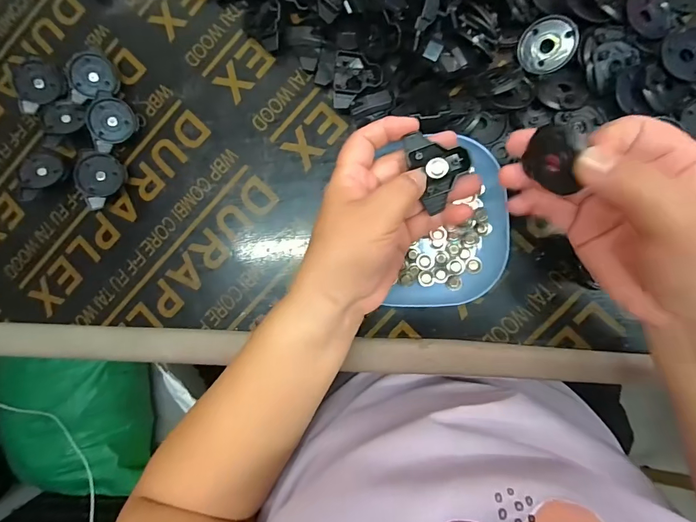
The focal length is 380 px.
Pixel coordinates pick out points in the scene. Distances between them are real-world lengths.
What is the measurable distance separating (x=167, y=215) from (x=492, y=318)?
12.79 inches

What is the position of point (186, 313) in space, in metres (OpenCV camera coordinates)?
(-0.163, 0.052, 0.374)

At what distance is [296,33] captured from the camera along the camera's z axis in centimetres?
34.4

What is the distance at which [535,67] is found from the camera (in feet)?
1.088

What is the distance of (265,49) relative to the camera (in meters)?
0.358

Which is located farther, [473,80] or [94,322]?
[94,322]

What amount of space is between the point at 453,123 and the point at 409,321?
0.580 feet

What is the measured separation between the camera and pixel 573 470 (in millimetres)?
231

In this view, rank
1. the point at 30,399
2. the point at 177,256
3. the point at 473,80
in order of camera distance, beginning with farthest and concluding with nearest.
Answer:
the point at 30,399, the point at 177,256, the point at 473,80

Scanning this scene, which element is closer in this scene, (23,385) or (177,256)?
(177,256)

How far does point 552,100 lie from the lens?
32.2cm

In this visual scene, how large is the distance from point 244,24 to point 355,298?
29.7 cm

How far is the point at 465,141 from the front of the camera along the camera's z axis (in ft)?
1.057

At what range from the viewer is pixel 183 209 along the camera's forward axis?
36.9 cm

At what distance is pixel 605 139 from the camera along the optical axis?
0.704 ft

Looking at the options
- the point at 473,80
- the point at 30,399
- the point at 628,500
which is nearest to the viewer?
the point at 628,500

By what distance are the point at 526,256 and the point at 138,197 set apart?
0.376m

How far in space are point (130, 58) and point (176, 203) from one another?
15.9cm

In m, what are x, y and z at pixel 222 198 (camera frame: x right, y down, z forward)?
(-0.125, -0.062, 0.367)

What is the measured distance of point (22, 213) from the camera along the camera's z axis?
0.385 metres

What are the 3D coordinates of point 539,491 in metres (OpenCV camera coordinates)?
(0.101, 0.122, 0.216)

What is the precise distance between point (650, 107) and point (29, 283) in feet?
1.967

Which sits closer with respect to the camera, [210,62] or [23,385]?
[210,62]
